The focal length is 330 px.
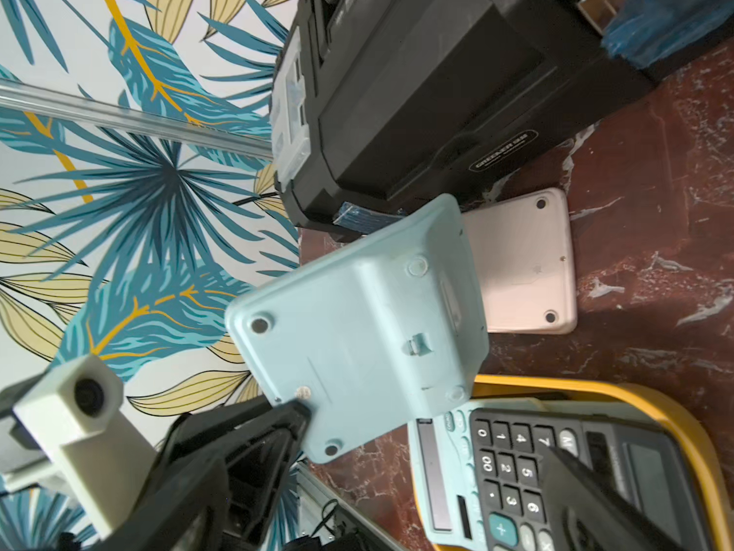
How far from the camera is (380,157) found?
10.23 inches

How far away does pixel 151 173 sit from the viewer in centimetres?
74.0

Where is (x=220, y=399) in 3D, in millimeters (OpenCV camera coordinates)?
(-322, 255, 744)

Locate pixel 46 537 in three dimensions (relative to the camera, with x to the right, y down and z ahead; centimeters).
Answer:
(-54.4, 41.6, 58.7)

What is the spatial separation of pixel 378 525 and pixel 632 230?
1.704ft

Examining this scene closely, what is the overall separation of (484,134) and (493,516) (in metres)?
0.271

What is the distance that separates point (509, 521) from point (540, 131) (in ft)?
0.914

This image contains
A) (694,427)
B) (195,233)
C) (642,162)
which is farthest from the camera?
(195,233)

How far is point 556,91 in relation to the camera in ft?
0.646

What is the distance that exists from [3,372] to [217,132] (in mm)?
574

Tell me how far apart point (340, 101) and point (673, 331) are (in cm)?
28.3

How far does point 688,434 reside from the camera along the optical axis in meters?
0.167

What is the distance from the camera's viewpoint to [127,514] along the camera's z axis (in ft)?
0.584

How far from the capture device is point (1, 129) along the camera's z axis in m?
0.623

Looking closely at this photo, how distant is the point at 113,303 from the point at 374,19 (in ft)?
2.321

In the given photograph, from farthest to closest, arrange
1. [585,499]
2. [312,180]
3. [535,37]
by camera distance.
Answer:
[312,180] > [535,37] > [585,499]

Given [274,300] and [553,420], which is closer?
[274,300]

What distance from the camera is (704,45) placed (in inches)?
7.65

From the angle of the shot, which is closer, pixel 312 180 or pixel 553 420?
pixel 553 420

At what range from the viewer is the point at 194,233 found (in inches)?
30.16

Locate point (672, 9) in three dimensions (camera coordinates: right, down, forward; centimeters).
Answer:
(14.1, -11.4, 14.6)

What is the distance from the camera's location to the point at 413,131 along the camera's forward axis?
0.234 meters
